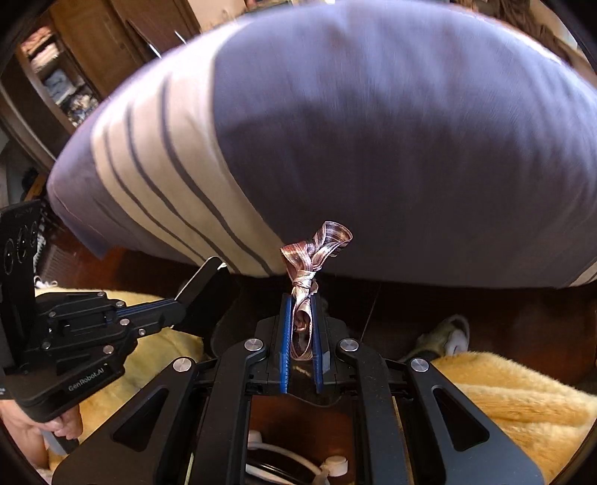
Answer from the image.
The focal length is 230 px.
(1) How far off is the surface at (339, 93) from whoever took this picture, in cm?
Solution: I'd estimate 9.3 cm.
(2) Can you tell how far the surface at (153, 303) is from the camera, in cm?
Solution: About 13.7 cm.
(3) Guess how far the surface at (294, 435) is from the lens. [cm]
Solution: Roughly 38.4 cm from the viewpoint.
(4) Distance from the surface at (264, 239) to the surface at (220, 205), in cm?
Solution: Approximately 5.8 cm.
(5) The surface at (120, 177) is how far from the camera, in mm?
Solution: That's 177 mm.
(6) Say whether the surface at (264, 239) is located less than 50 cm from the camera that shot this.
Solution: Yep.
